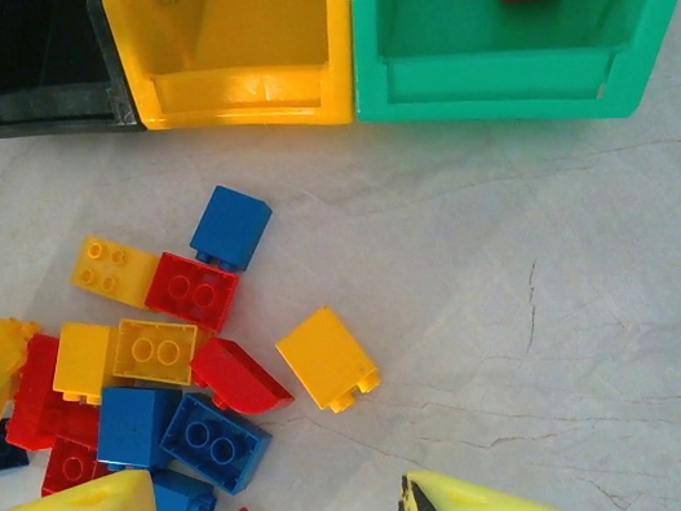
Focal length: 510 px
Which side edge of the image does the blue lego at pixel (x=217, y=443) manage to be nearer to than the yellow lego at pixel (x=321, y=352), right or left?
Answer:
left
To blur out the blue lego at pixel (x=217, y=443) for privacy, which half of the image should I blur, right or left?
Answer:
left
